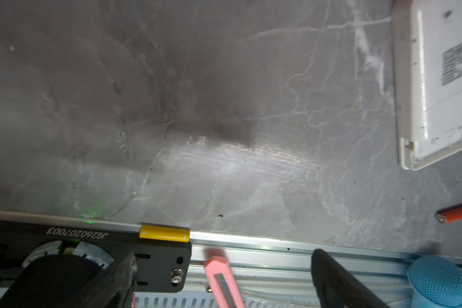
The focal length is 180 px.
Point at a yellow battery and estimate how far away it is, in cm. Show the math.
Position in the image: (156, 232)
Edges: (140, 231), (189, 235)
Span in the image = √((189 − 140)² + (235 − 231)²) = 49 px
Physical span ≈ 4.3 cm
Depth = focal length × physical span ÷ span in the image = 180 × 4.3 ÷ 49 = 15.8 cm
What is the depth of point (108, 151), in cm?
12.8
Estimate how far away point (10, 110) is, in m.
0.110
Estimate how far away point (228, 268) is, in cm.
17.7
